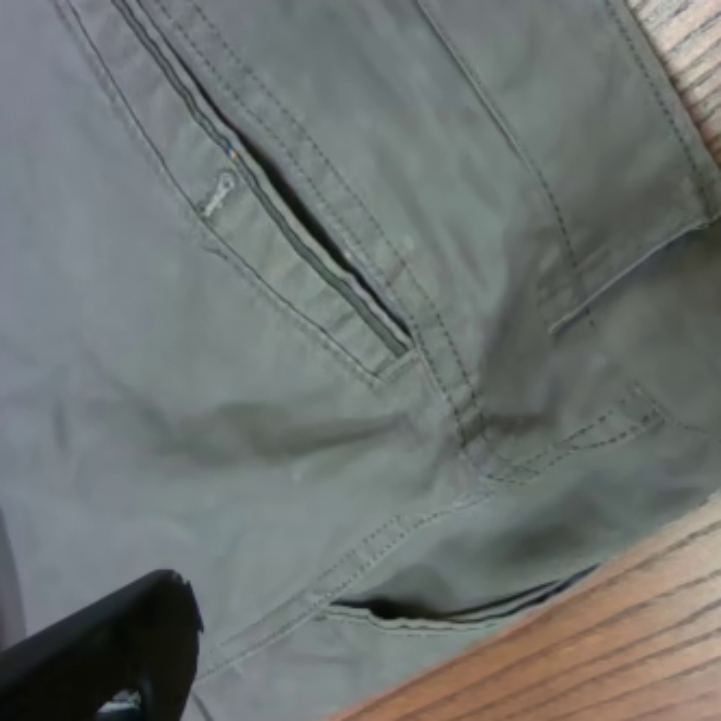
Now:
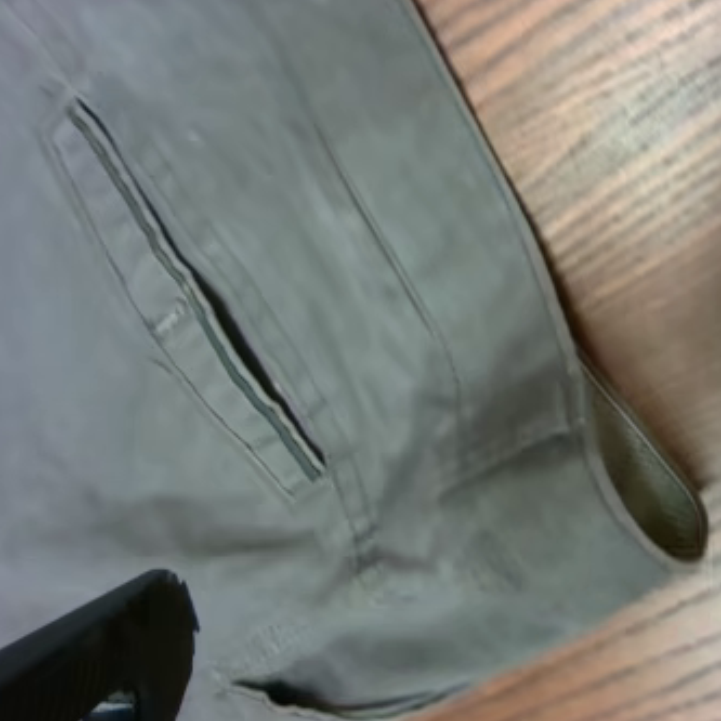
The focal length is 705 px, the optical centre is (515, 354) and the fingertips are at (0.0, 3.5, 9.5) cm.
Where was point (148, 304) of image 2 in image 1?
[192, 181]
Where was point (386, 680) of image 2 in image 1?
[502, 576]
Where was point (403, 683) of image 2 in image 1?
[523, 575]
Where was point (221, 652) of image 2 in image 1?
[314, 573]
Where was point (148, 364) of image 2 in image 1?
[200, 254]
